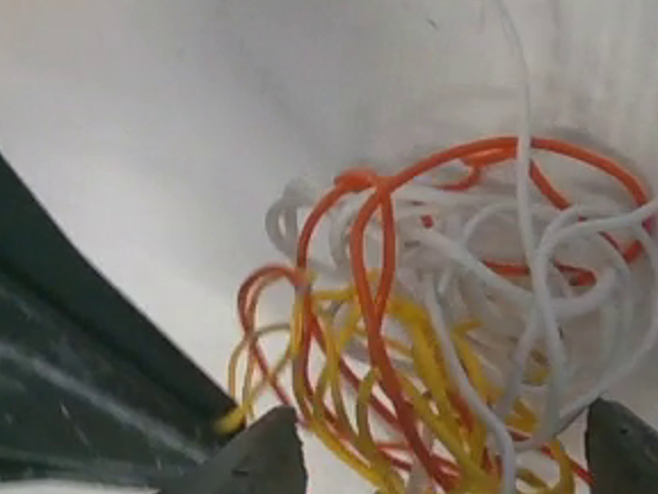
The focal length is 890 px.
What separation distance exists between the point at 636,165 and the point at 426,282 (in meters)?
0.04

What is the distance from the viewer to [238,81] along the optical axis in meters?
0.23

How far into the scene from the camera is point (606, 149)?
152 mm

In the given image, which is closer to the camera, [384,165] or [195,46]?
[384,165]

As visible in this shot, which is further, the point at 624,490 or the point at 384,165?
the point at 384,165

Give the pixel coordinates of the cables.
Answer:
[451, 330]

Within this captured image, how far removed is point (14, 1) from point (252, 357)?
5.89 inches

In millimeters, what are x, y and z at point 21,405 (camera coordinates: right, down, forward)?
(-45, 24, 137)

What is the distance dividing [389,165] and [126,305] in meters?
0.07

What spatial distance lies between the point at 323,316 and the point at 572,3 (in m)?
0.07

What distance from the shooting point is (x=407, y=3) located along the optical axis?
7.18 inches

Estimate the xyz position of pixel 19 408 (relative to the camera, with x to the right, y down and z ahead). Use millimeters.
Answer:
(-45, 24, 137)

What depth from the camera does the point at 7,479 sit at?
0.474ft

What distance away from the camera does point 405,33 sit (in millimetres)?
183

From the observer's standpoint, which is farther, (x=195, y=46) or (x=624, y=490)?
(x=195, y=46)

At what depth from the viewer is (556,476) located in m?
0.16

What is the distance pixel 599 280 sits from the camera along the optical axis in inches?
6.10

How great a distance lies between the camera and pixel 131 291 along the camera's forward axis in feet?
0.90
